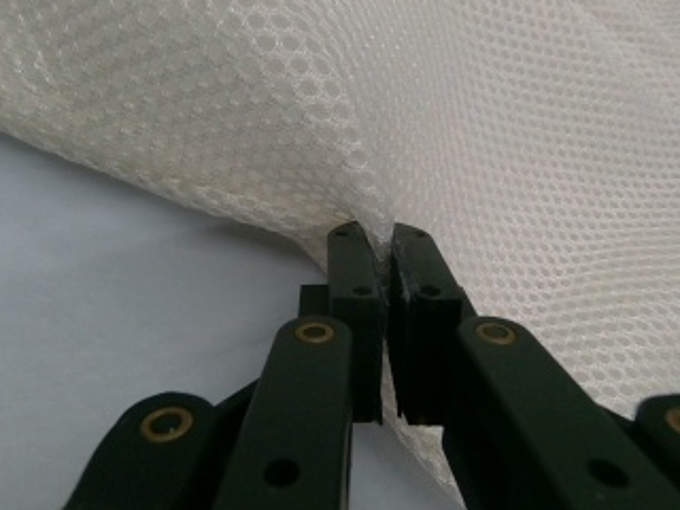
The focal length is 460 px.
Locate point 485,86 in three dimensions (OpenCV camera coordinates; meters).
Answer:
(0.058, -0.068, 0.185)

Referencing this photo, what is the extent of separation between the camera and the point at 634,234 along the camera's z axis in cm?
19.4

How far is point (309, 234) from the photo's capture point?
12.7cm

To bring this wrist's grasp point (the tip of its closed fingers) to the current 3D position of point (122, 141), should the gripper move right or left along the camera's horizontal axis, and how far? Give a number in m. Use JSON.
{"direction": "left", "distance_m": 0.063}

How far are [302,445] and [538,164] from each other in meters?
0.170

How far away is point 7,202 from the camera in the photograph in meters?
0.128

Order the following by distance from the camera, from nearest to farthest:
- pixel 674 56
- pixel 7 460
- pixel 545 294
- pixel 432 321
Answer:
1. pixel 432 321
2. pixel 7 460
3. pixel 545 294
4. pixel 674 56

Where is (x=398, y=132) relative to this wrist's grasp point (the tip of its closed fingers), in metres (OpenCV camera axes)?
(0.011, -0.046, 0.036)

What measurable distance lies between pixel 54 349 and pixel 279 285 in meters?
0.063

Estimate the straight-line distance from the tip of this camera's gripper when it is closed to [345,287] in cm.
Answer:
2.9

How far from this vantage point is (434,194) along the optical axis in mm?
162

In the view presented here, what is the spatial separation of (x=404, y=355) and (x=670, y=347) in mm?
135

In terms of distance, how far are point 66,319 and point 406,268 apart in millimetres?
95

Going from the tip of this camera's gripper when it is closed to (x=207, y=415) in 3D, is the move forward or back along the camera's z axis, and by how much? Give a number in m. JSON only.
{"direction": "back", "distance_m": 0.052}

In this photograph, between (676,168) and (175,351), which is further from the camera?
(676,168)

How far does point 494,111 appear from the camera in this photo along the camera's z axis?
185mm

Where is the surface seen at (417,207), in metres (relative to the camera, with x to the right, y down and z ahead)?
(0.025, -0.016, 0.152)

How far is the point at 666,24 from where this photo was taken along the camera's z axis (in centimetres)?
24.2

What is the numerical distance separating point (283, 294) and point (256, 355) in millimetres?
20

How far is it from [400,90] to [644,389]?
128 mm

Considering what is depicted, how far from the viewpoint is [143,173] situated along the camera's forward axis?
0.120m

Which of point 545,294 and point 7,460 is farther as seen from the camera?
point 545,294

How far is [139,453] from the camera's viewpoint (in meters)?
0.054

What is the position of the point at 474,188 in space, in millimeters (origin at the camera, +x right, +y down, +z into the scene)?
(50, -25, 173)

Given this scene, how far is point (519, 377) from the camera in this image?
65mm

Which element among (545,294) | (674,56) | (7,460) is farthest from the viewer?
(674,56)

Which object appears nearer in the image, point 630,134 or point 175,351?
point 175,351
